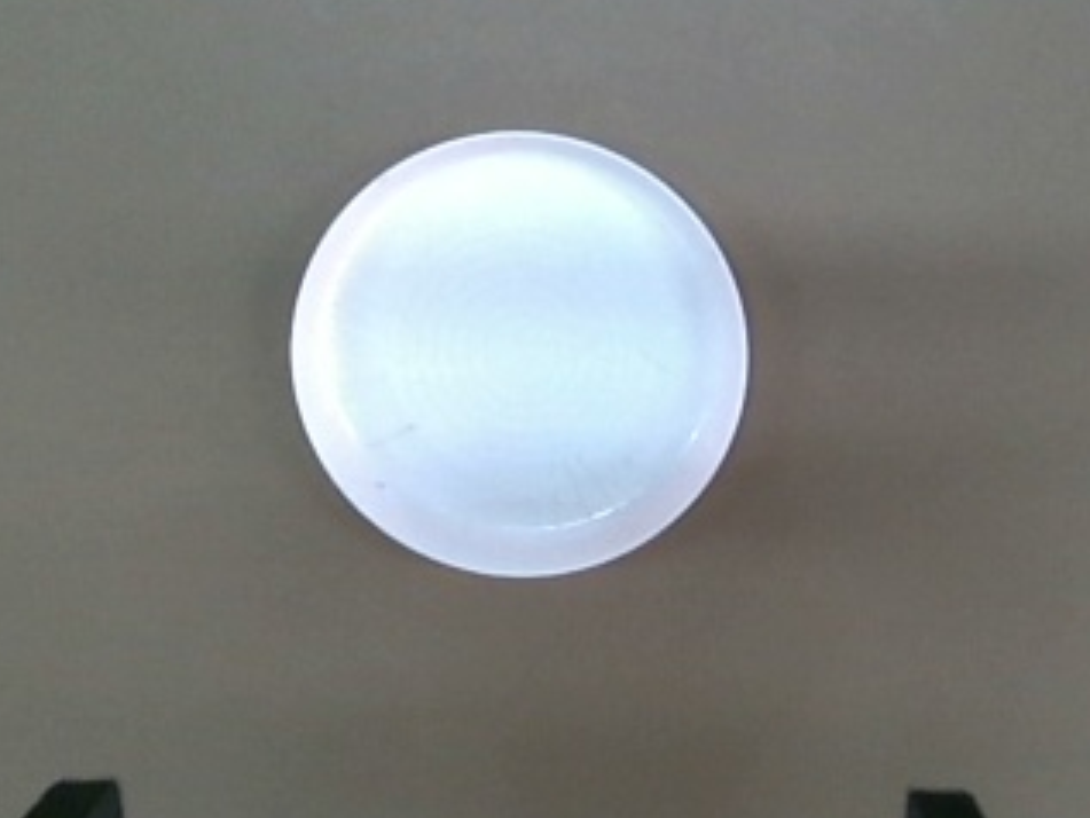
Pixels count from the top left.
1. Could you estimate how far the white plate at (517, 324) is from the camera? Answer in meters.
It's 0.553 m away.
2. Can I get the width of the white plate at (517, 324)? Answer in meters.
That'd be about 0.184 m.
